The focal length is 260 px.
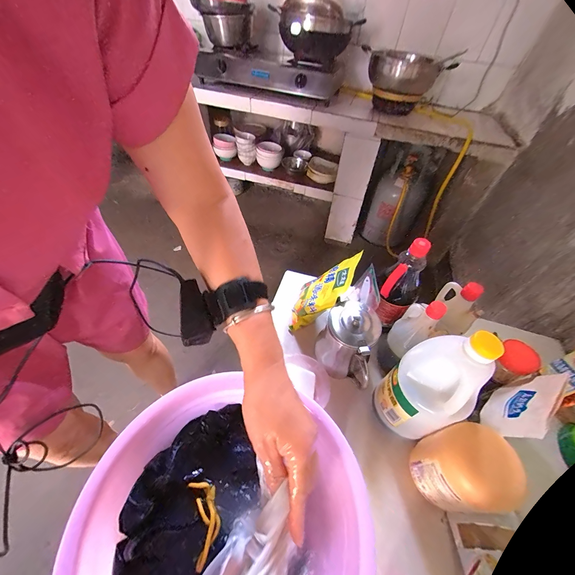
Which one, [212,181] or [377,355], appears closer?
[212,181]

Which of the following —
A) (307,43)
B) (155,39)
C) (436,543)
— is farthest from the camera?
(307,43)

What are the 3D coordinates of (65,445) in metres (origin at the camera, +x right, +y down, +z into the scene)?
(-0.459, 0.327, 0.535)

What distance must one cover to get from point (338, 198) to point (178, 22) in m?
1.325

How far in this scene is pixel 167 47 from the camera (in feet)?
0.606

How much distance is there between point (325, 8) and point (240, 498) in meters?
1.629

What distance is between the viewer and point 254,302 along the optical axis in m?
0.277

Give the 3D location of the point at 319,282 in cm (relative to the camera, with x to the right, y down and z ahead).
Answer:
(7.7, -1.2, 63.6)

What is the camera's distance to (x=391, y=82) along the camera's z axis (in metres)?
1.146

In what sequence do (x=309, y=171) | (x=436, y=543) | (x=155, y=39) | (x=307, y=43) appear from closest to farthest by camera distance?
(x=155, y=39), (x=436, y=543), (x=307, y=43), (x=309, y=171)

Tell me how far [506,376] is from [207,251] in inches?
22.55

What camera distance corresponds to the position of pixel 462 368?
1.162ft

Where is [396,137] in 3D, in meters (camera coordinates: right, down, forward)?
(0.464, -0.639, 1.104)

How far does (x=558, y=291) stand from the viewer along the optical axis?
0.741 meters

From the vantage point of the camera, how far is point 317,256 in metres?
1.714

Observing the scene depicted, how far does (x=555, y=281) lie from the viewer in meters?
0.762

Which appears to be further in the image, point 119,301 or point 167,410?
point 119,301

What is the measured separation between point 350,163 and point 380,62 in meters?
0.408

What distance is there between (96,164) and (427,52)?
159.9 centimetres

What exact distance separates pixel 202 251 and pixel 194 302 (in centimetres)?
5.8

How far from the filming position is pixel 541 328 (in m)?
0.775

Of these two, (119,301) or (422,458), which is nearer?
(422,458)

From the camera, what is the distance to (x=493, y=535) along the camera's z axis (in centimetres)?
42.2
